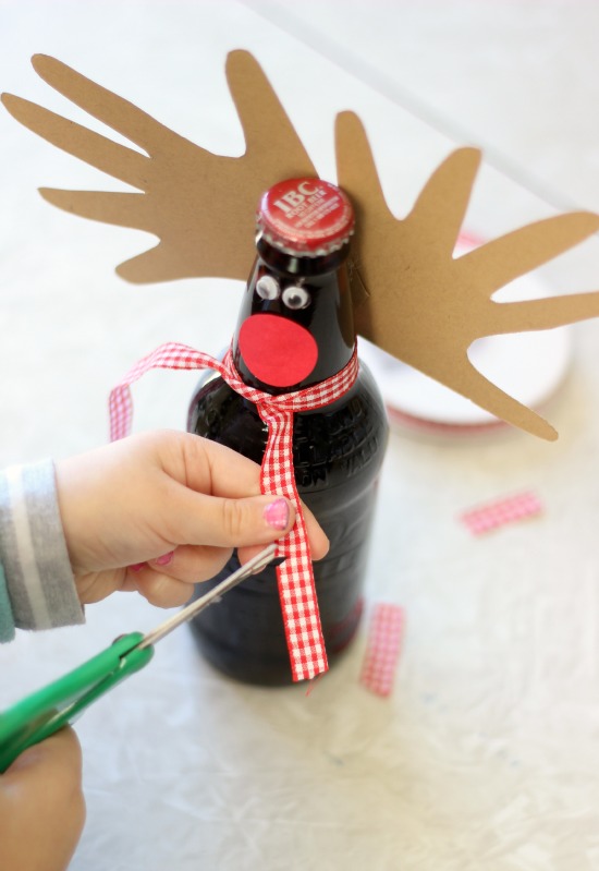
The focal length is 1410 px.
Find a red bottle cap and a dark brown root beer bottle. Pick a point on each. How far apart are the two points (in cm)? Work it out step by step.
Red bottle cap: at (305, 217), depth ≈ 45.3 cm
Dark brown root beer bottle: at (324, 436), depth ≈ 50.7 cm
Offset in the image plane ≈ 7.1 cm
Depth offset = 50.7 − 45.3 = 5.4 cm
Distance = √(offset in the image plane² + depth offset²) = √(7.1² + 5.4²) = 8.9 cm
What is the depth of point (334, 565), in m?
0.562
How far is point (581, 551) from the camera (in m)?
0.668
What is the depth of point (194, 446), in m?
0.502
